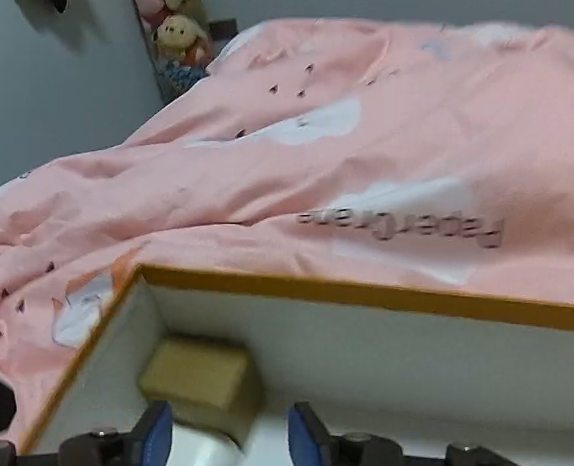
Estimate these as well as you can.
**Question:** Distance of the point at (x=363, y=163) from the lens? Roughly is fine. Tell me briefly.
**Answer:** The camera is separated from the point at (x=363, y=163) by 45 centimeters.

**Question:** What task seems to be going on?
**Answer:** Putting items in or taking them out of a box

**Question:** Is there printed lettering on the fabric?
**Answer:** Yes, there is lettering printed on it.

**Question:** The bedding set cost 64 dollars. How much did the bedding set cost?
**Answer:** 64 dollars

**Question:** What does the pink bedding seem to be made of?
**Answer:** Soft fabric

